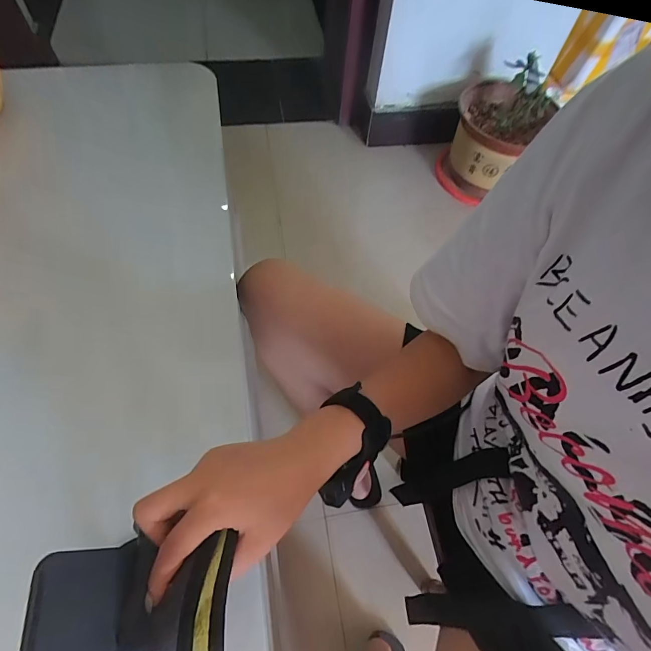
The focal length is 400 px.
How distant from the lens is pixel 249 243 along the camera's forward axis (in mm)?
1255

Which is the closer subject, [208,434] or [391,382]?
[391,382]

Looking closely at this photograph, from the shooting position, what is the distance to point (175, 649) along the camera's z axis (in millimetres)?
223

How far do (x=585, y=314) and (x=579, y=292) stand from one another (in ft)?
0.04

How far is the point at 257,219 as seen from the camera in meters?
1.28

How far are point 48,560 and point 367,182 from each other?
1.38 m

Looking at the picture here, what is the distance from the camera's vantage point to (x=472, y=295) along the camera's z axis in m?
0.33

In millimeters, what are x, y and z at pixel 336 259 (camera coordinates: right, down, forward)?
(44, -270, 1618)

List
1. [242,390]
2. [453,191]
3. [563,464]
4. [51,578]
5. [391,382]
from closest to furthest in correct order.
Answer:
[51,578] < [563,464] < [391,382] < [242,390] < [453,191]

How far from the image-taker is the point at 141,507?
25.0 centimetres

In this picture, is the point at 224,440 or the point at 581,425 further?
the point at 224,440

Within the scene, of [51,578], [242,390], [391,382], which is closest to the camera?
[51,578]

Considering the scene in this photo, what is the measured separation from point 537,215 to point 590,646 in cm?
37.7

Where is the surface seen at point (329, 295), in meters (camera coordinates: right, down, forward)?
(0.006, -0.042, 0.556)

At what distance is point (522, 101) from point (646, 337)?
1.15 m

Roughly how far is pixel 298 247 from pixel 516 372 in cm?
130.0

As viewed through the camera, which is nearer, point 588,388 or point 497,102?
point 588,388

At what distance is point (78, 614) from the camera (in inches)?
8.56

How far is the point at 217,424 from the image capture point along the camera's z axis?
62.2cm

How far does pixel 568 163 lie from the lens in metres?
0.24

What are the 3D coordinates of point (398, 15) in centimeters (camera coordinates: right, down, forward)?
(20.2, -85.3, 109.5)

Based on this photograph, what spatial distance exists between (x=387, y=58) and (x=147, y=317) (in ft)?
3.53

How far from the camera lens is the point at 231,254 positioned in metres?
1.28
